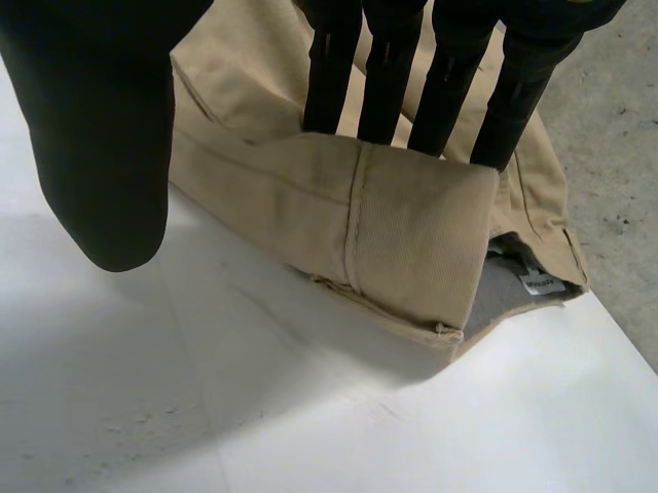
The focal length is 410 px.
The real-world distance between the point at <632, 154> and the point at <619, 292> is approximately 168 millimeters.
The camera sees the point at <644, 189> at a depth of 477 millimeters.
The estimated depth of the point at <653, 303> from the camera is 473 millimeters.
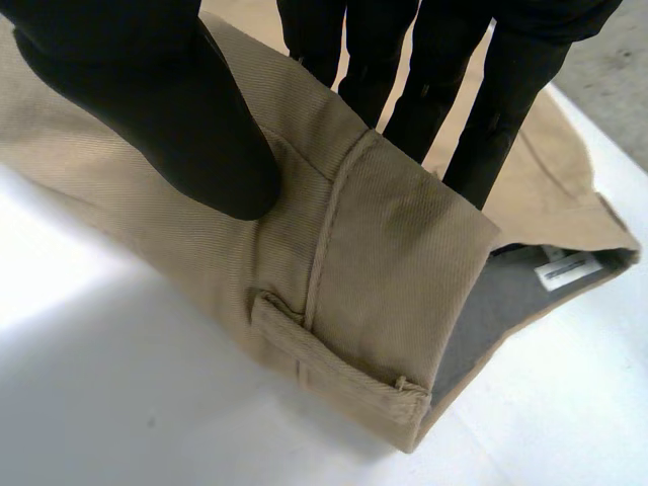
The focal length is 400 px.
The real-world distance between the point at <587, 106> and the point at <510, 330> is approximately 485 millimeters.
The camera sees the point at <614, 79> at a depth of 523 millimeters.
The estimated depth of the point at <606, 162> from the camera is 480 millimeters.
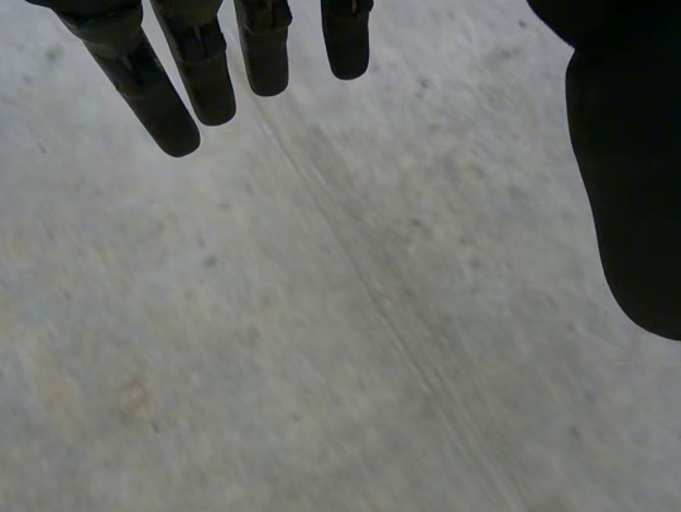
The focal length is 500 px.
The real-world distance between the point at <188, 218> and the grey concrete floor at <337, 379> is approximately 221 millimeters.
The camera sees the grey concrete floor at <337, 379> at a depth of 480 millimeters.
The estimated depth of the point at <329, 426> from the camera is 466 millimeters.
